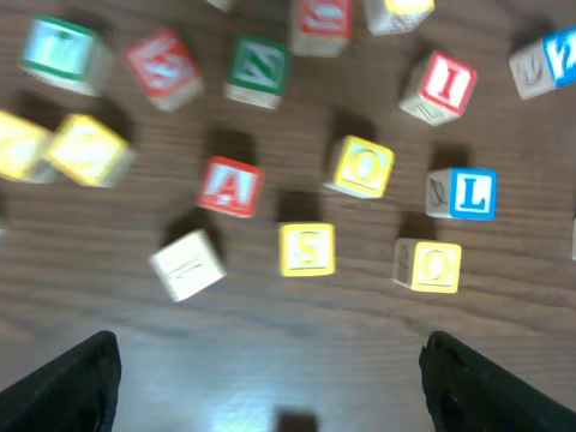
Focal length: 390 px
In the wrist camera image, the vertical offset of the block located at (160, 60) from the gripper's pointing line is six centimetres up.
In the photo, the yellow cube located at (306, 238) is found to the right of the gripper.
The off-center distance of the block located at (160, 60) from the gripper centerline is six centimetres left.
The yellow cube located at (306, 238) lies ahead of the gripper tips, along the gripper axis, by thirteen centimetres.
